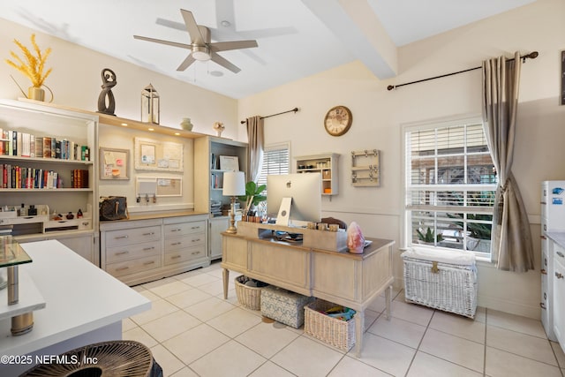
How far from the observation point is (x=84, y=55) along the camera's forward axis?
3482mm

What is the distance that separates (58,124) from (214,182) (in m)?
2.24

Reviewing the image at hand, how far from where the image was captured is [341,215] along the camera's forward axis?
394 centimetres

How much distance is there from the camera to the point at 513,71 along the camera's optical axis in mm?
2637

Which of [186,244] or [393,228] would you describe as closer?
[393,228]

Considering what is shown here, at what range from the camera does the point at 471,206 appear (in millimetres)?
3000

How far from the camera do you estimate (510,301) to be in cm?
273

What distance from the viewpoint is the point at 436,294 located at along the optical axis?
2.78m

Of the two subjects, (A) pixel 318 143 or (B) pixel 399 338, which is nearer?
(B) pixel 399 338

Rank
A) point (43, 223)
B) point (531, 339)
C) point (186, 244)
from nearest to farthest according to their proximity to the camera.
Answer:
point (531, 339) < point (43, 223) < point (186, 244)

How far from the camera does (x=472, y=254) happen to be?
2881mm

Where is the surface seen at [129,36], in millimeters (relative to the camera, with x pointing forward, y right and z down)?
(3232, -1896, -1879)

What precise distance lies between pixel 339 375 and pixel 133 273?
290 cm

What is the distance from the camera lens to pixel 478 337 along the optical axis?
2.31 m

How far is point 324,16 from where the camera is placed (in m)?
2.22

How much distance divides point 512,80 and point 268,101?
11.4 feet

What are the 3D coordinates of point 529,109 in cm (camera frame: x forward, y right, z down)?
(261, 246, -78)

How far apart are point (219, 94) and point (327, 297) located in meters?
4.32

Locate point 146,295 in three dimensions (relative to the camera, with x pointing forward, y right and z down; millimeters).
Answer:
(3211, -1666, 1313)

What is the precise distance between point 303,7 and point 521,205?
2.96 metres

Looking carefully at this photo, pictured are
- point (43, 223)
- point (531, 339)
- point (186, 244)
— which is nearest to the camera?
point (531, 339)

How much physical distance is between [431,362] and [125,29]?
4.52 meters

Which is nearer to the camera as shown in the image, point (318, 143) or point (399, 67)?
point (399, 67)
